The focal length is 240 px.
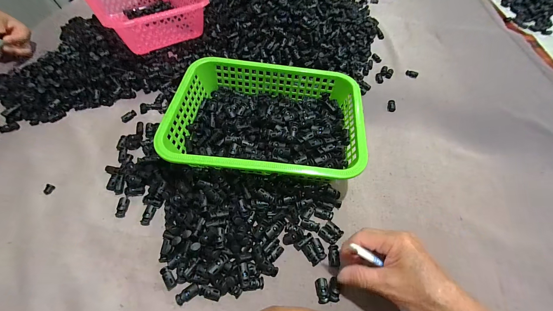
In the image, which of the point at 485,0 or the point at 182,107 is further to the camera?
the point at 485,0

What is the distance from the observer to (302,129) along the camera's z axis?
37.9 cm

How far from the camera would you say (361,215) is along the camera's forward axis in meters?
0.36

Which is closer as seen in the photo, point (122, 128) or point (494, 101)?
point (122, 128)

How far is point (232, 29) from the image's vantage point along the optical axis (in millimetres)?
529

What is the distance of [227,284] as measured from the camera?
0.29 m

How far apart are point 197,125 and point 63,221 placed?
226 mm

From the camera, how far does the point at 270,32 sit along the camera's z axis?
1.641ft

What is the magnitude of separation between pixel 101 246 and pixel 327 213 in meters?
0.31

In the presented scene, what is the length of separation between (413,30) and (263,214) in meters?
0.72

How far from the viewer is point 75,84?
47.8 cm

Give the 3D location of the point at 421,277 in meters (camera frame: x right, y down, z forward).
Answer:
(0.142, 0.119, 0.234)

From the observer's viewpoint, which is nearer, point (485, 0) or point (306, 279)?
point (306, 279)

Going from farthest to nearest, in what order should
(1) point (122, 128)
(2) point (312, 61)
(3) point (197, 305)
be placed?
(2) point (312, 61), (1) point (122, 128), (3) point (197, 305)

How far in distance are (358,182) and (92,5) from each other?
0.67 meters

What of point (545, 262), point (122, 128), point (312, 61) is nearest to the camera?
point (545, 262)

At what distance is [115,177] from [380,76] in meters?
0.58

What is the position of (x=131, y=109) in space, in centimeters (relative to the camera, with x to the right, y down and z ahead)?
(-28.4, -8.9, 46.6)

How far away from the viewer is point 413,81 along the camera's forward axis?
0.56m

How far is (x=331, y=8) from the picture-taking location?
56.7 cm

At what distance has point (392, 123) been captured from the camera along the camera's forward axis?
473 millimetres

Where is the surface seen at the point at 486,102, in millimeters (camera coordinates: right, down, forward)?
(483, -121, 547)

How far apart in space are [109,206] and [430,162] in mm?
529
